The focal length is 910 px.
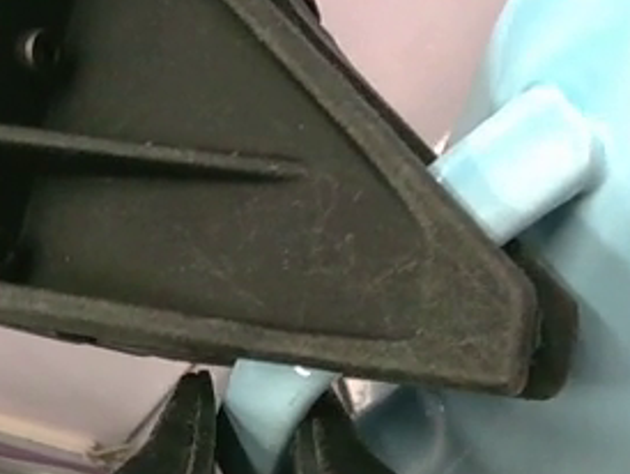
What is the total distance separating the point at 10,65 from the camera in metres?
0.122

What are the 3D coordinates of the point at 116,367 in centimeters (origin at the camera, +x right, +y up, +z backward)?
(-17.5, -11.4, -78.2)

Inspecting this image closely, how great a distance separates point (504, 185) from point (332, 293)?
0.024 m

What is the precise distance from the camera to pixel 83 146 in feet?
0.381

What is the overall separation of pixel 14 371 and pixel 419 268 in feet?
2.380

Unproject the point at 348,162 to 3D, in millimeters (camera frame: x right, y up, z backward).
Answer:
(4, 9, -107)

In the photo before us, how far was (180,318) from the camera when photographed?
10.8 centimetres

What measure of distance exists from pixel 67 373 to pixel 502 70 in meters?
0.718

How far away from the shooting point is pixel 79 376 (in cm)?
78.2

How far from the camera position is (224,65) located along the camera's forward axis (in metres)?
0.118

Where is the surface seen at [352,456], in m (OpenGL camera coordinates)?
(0.004, -0.025, -0.104)

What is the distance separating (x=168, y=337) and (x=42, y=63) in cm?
4.5

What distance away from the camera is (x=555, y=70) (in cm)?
11.0

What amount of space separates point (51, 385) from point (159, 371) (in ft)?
0.313

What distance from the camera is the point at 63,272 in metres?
0.121

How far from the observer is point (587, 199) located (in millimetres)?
110

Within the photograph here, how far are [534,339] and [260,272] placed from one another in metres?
0.033

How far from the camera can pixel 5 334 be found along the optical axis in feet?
2.415
